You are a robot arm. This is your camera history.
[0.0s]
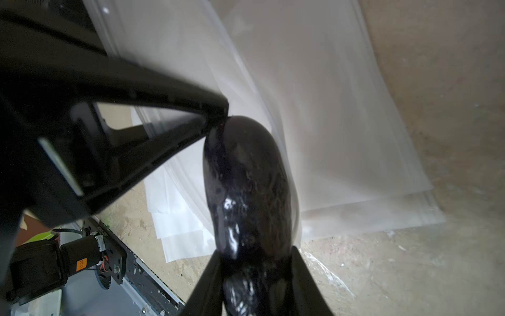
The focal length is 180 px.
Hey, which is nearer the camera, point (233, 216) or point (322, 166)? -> Point (233, 216).
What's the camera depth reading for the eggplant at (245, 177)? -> 7.6 centimeters.
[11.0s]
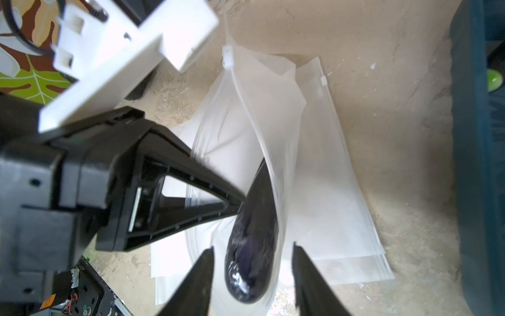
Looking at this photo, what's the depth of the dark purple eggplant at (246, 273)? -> 10.5 centimeters.
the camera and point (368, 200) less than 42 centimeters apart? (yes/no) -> Yes.
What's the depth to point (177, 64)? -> 9.0 centimeters.
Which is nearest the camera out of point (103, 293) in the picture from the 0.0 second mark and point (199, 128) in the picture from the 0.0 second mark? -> Point (199, 128) in the picture from the 0.0 second mark.
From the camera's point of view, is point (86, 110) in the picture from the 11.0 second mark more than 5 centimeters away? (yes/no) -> Yes.
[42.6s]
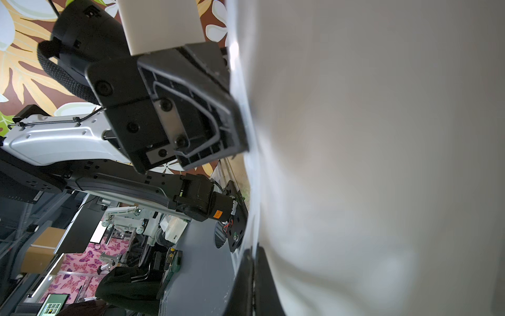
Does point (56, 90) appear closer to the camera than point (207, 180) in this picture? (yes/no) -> No.
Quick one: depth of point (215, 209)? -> 43.0 centimeters.
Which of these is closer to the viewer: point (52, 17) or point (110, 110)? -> Point (110, 110).
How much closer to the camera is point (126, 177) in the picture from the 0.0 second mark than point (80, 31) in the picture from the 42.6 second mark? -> 5.7 centimeters.
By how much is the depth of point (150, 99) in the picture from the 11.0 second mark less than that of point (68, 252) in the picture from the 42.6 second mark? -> 35.6 centimeters.
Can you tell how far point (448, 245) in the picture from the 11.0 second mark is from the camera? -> 18.0 centimeters.
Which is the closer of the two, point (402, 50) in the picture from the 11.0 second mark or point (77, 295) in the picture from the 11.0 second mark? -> Point (402, 50) in the picture from the 11.0 second mark.
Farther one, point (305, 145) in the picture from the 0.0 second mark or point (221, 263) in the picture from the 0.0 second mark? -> Point (305, 145) in the picture from the 0.0 second mark.
